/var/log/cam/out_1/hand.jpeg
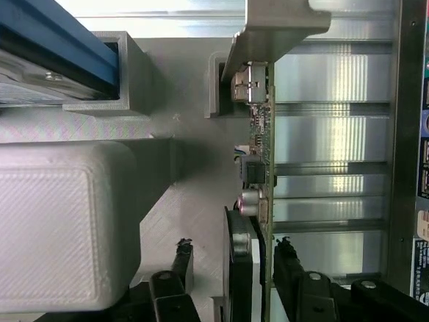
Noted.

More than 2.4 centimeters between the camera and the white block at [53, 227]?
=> yes
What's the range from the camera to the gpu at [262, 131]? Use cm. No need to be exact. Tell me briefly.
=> The gpu at [262, 131] sits about 11 centimeters away.
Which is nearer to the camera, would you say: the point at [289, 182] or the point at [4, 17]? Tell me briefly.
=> The point at [4, 17] is in front.
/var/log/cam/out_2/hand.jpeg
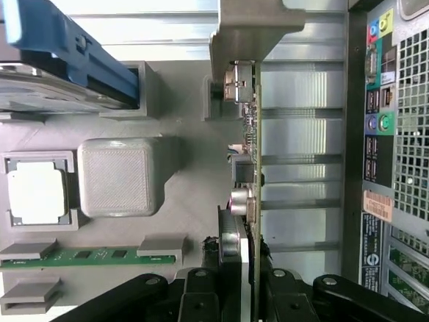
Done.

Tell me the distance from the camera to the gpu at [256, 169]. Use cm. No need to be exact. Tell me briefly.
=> 12 centimeters, roughly.
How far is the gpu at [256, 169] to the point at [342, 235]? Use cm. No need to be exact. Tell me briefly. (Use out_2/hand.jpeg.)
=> 16 centimeters or so.
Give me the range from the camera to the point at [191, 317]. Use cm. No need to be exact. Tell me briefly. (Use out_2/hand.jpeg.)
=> The camera is 8 centimeters from the point at [191, 317].
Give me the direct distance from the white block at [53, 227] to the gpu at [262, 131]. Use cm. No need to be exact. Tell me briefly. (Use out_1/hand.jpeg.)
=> About 8 centimeters apart.
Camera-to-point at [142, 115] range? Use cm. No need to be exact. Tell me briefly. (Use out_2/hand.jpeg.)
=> I'd say 20 centimeters.
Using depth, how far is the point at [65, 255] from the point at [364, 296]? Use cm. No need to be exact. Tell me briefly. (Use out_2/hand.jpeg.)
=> Looks like 23 centimeters.
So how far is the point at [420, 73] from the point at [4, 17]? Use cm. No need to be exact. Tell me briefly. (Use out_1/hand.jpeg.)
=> Close to 20 centimeters.
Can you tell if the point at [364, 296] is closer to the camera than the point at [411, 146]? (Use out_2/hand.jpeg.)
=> yes
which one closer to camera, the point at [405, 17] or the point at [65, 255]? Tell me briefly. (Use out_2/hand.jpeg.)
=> It's the point at [405, 17].
